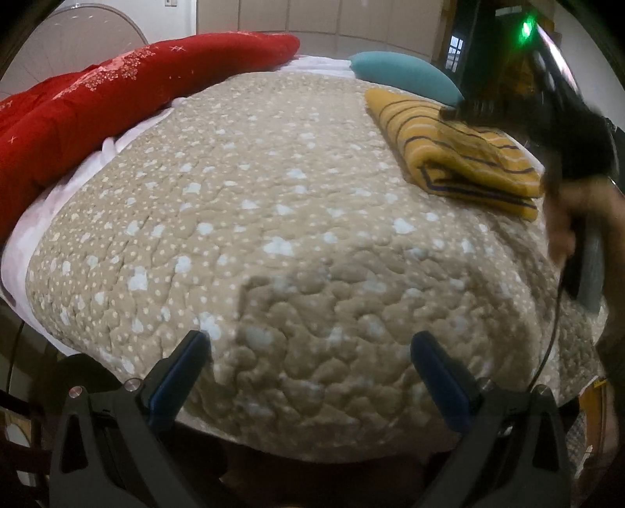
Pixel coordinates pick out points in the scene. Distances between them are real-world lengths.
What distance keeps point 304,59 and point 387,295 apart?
129.5 centimetres

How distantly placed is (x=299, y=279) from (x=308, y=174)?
4.57 inches

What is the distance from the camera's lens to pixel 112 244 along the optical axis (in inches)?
5.16

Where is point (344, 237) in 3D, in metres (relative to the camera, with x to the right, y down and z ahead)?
(0.023, -0.017, 0.158)

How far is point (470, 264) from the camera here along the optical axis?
0.506 ft

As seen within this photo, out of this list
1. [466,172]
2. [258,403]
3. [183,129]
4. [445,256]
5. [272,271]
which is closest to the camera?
[258,403]

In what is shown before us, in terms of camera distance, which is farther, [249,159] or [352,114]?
[352,114]

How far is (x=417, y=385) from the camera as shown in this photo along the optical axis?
111mm

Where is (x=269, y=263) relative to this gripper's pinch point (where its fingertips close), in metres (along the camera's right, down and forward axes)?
(-0.023, -0.034, 0.005)

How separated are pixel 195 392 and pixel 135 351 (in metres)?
0.05

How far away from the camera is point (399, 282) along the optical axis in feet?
0.46

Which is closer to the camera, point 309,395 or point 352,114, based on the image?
point 309,395

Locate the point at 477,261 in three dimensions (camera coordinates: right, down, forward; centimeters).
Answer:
(13.2, -0.1, 15.7)

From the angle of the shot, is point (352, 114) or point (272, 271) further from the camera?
point (352, 114)

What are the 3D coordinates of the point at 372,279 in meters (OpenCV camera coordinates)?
(0.037, 0.010, 0.139)

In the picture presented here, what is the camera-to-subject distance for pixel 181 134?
25.9cm

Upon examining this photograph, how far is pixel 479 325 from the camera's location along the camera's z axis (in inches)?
4.99

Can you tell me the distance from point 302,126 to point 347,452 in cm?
34.4

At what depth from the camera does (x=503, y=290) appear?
0.470 ft

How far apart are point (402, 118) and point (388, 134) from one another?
0.03 meters

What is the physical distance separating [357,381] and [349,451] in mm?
47

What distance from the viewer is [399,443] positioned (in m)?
0.11

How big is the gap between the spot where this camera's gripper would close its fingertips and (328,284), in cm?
2.5

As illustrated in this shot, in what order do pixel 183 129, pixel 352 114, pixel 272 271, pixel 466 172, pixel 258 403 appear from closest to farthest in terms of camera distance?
pixel 258 403 → pixel 272 271 → pixel 466 172 → pixel 183 129 → pixel 352 114

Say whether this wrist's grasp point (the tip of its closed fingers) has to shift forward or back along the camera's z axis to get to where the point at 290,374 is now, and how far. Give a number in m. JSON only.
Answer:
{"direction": "back", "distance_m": 0.020}

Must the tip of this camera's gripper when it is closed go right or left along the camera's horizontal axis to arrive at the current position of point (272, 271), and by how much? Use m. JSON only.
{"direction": "left", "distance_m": 0.021}

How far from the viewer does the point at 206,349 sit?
105 millimetres
